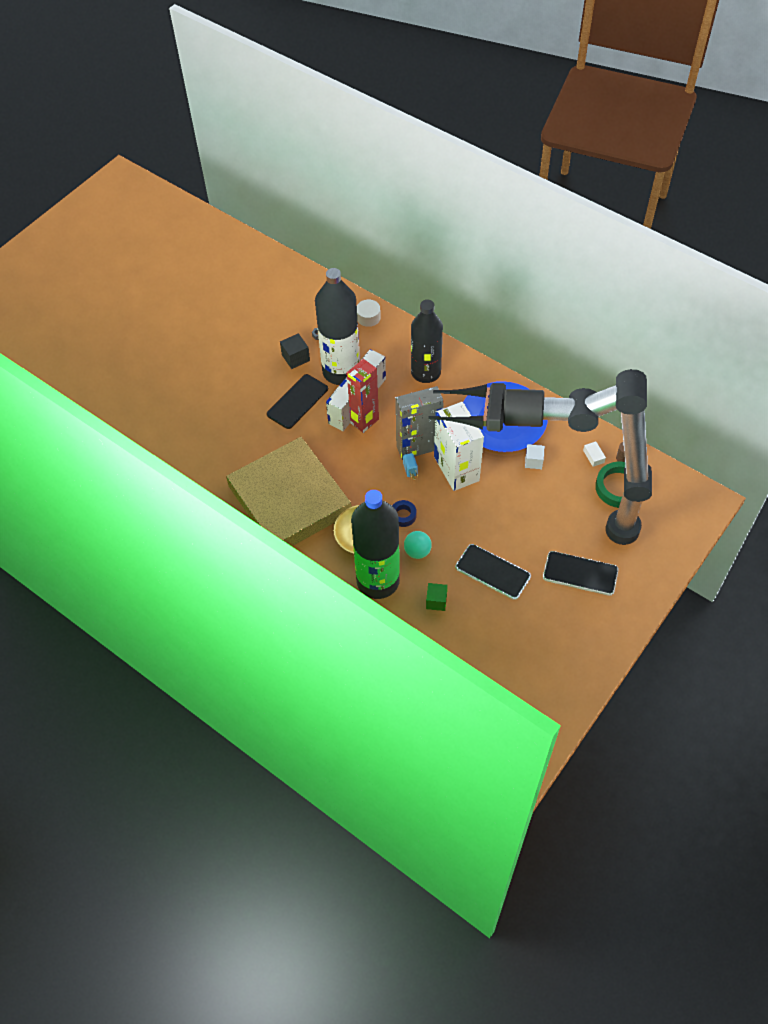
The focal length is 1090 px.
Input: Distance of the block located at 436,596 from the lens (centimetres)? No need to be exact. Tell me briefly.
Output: Looks like 215cm.
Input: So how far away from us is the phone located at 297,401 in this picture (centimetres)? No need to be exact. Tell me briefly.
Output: 245cm or so.
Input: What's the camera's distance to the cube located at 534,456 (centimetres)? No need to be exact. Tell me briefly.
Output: About 232cm from the camera.
